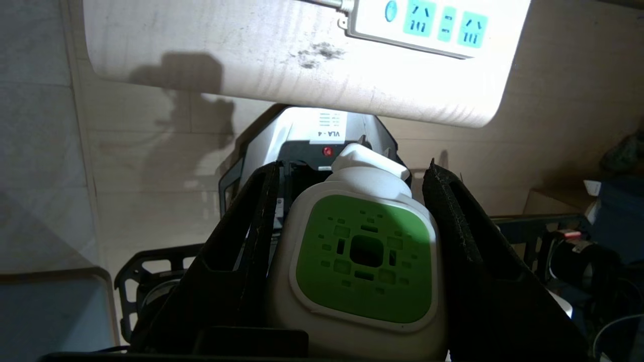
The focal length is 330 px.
<question>The spot at (77, 136) to the spot at (137, 137), how far? (Unit: cm)</question>
<answer>16.3</answer>
<question>Distance of the spot at (168, 148) from the lens? (Unit: cm)</question>
<answer>105.7</answer>
<question>Which of these two is further from the camera: the spot at (378, 218), the spot at (77, 136)?</question>
<answer>spot at (77, 136)</answer>
<question>Camera distance of the spot at (137, 137)? (Unit: cm)</question>
<answer>102.9</answer>
<question>What's the camera's distance to the spot at (190, 75)? (Unit: cm)</question>
<answer>34.1</answer>
<question>Of the spot at (226, 89) and the spot at (218, 170), which lies nearer to the camera?</question>
<answer>spot at (226, 89)</answer>
